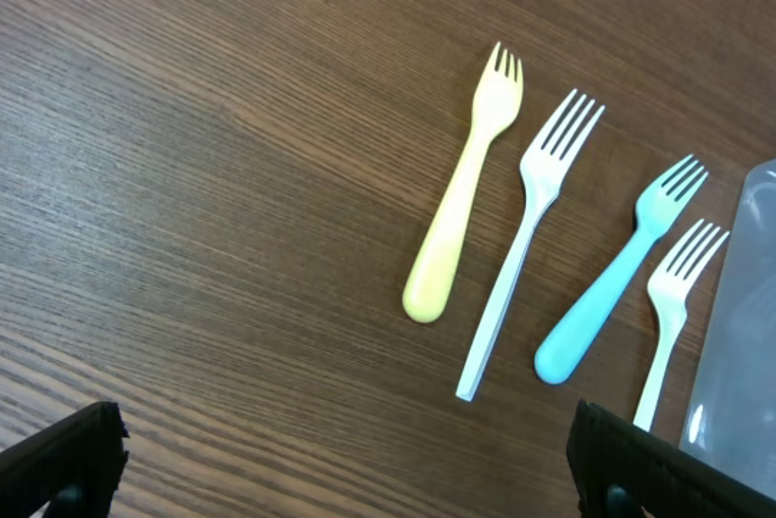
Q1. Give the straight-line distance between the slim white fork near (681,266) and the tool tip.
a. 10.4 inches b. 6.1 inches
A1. a.

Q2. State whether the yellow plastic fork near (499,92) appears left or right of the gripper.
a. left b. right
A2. b.

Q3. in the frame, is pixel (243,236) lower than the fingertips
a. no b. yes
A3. a.

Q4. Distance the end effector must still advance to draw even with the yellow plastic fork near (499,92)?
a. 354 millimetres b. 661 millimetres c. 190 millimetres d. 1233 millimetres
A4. c.

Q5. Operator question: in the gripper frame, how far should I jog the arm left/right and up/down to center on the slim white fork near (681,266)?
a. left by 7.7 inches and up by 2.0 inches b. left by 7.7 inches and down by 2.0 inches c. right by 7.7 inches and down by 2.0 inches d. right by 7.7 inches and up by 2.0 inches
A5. c.

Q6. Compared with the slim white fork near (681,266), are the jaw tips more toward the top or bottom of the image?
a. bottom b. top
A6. a.

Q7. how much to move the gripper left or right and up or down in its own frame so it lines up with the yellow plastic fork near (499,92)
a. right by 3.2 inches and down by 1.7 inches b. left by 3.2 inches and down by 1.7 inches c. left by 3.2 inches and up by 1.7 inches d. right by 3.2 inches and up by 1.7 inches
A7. d.

